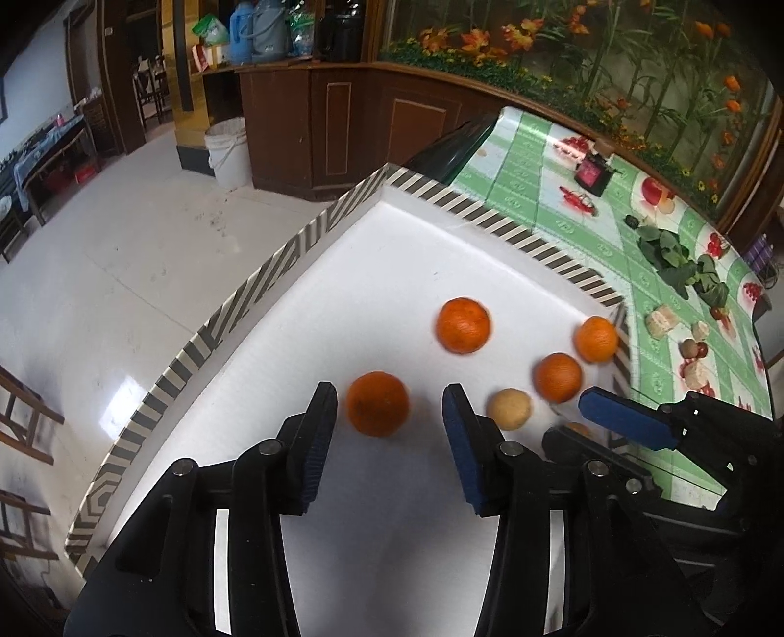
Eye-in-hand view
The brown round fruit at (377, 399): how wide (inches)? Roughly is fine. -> About 1in.
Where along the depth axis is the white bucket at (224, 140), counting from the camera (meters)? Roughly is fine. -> About 1.23m.
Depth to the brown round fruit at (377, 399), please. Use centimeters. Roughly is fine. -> About 13cm.
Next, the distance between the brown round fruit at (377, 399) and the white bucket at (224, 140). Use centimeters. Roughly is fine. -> About 173cm.
